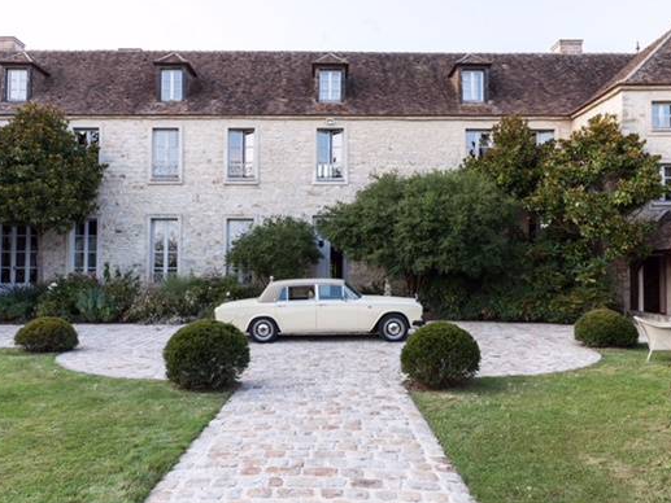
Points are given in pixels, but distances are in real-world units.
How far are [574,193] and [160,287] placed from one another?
12.7 metres

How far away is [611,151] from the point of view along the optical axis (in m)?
15.4

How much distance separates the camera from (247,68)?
66.5 feet

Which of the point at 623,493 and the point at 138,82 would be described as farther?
the point at 138,82

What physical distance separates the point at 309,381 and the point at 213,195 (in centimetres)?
1184

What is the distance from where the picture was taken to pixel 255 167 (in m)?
18.5

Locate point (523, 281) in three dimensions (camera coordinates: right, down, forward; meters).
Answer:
(5.61, 0.91, 16.32)

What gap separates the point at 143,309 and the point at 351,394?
34.0 ft

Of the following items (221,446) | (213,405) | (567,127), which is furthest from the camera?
(567,127)

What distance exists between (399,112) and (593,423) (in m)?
14.4

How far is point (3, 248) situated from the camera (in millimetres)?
18202

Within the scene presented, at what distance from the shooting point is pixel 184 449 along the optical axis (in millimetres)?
4896

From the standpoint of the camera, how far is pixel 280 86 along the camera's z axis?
770 inches

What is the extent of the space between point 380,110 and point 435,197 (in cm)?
536

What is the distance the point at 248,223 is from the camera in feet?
60.8

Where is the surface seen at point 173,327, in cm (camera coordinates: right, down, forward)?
(-447, 209, 1464)

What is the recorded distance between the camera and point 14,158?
15550mm

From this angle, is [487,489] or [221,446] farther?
[221,446]

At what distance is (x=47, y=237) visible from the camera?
18076 mm

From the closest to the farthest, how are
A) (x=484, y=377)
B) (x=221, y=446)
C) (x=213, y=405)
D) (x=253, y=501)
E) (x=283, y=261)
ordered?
1. (x=253, y=501)
2. (x=221, y=446)
3. (x=213, y=405)
4. (x=484, y=377)
5. (x=283, y=261)

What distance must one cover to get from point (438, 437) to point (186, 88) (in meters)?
16.8

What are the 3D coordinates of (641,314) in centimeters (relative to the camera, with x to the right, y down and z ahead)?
(948, 195, 1706)
